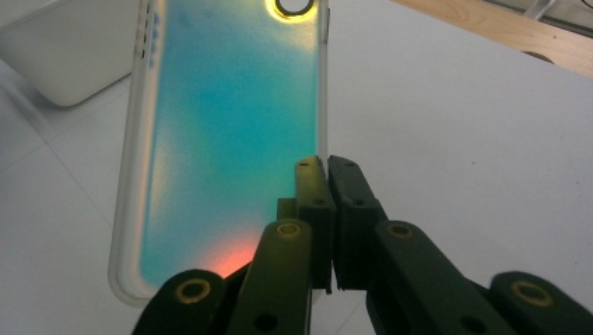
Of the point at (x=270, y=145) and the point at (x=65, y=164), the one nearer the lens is the point at (x=270, y=145).
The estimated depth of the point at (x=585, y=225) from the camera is 8 inches.
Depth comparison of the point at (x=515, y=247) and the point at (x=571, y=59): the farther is the point at (x=571, y=59).
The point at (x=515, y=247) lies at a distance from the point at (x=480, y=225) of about 1 inch.
